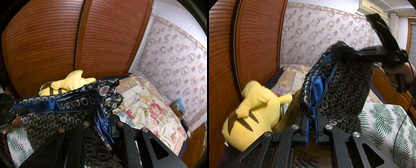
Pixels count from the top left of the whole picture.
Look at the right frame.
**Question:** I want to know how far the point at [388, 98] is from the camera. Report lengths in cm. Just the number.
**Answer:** 125.0

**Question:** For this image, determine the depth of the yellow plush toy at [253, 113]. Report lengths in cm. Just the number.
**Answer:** 29.8

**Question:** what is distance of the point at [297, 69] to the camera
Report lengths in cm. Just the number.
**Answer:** 109.4

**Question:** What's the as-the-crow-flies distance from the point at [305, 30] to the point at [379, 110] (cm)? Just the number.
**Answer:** 182.6

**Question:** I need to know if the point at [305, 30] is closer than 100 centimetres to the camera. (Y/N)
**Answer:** N

